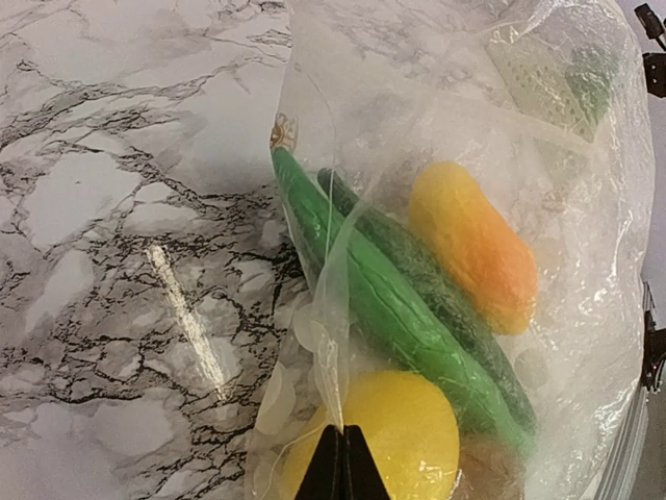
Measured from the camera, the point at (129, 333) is 12.3 cm away.
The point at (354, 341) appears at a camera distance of 14.9 cm.
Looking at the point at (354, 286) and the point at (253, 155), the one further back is the point at (253, 155).
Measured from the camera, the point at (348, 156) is 21.6 cm away.
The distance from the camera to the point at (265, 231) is 17.0 cm.
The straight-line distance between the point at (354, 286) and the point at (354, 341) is 2.5 cm.
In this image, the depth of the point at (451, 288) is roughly 17.1 cm.
